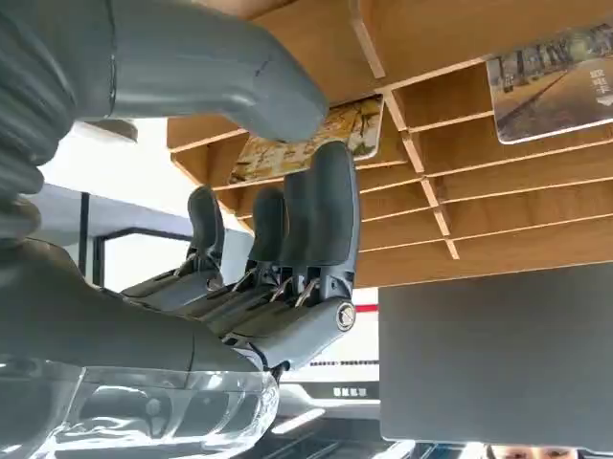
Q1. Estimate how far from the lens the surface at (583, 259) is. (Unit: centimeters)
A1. around 22 centimeters

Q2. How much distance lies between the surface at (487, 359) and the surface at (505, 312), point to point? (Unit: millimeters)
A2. around 35 millimeters

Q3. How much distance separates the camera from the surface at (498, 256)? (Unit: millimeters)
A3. around 238 millimeters

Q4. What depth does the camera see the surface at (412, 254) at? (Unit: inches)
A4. around 10 inches

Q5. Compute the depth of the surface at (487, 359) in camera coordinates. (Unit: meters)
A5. around 0.28 meters

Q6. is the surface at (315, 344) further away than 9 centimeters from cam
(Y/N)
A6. Y

